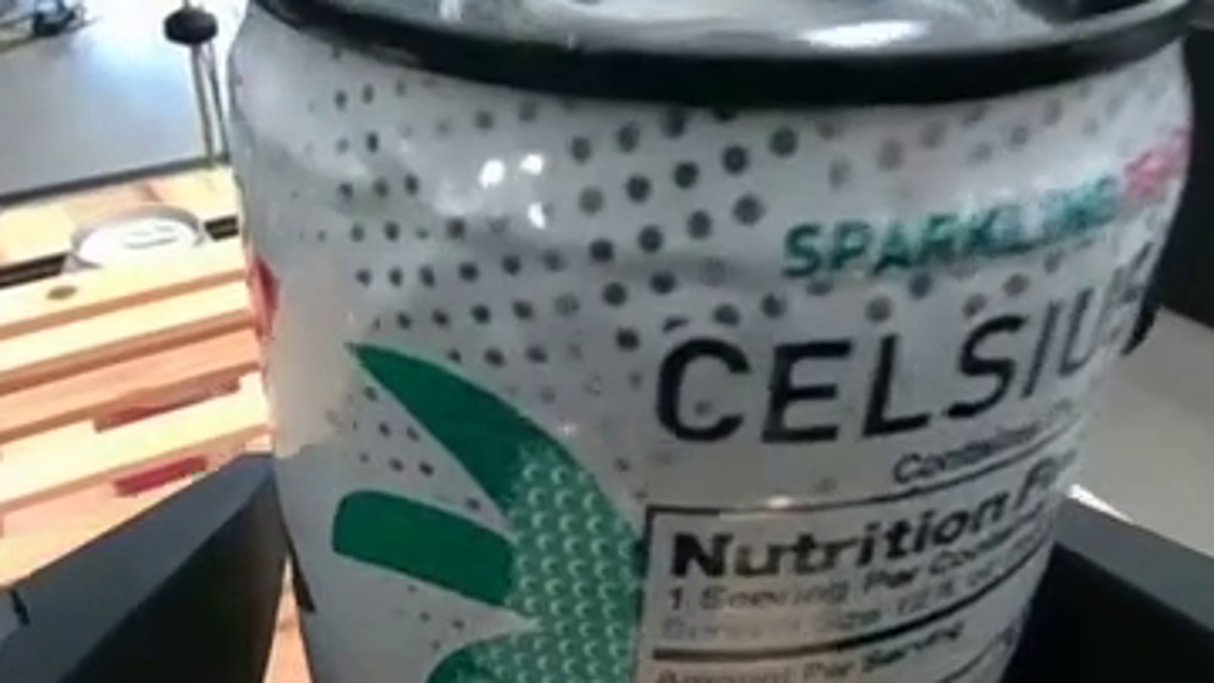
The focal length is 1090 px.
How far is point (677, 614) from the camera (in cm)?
6.2
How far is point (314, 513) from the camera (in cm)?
7.1
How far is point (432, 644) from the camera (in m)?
0.07
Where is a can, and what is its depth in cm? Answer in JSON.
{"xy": [701, 331], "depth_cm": 5.3}
